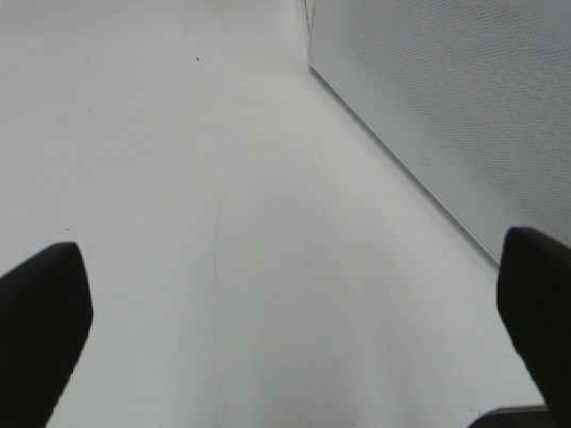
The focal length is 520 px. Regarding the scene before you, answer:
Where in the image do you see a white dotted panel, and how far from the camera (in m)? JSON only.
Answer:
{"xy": [467, 85], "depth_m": 0.334}

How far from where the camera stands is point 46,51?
52.9 cm

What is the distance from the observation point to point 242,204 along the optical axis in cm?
41.3

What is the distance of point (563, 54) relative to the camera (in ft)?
0.865

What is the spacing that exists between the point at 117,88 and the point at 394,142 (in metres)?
0.267

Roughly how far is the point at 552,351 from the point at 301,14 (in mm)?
550

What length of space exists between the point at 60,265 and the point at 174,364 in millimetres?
236

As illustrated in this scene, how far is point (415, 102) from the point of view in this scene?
39.1 centimetres

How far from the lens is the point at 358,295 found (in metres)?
0.367

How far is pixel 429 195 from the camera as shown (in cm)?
42.8

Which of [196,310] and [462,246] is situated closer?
[196,310]

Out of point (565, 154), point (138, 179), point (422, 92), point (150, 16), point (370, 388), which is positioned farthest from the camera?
point (150, 16)

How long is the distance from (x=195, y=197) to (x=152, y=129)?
0.091m

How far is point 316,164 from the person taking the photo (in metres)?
0.445

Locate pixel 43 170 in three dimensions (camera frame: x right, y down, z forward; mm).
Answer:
(-195, -36, 429)

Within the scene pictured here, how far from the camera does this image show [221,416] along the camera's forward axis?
313mm

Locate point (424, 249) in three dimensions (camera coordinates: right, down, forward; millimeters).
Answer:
(104, 26, 392)

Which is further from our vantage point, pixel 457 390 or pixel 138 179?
pixel 138 179
